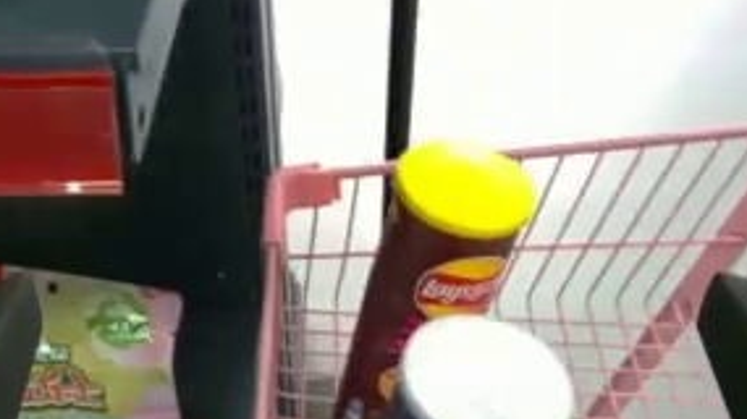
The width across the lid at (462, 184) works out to 6.8 cm.
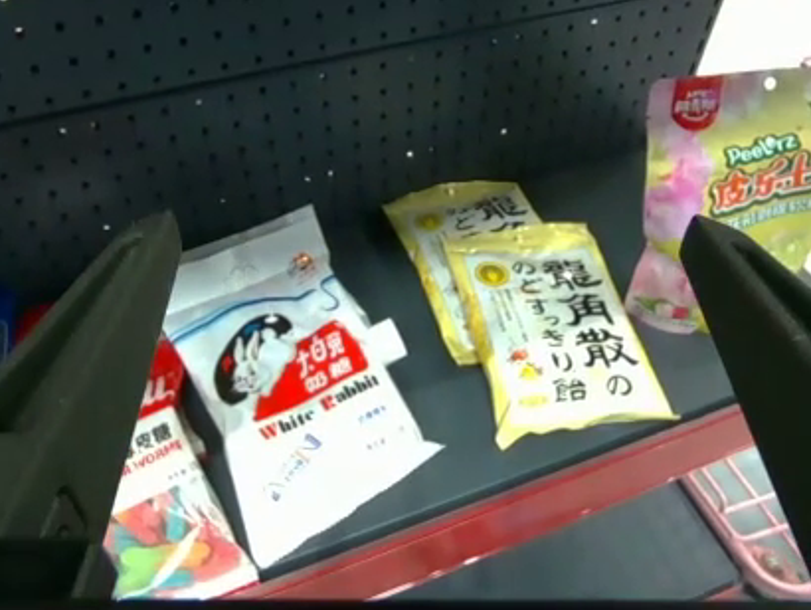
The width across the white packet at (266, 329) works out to 12.1 cm.
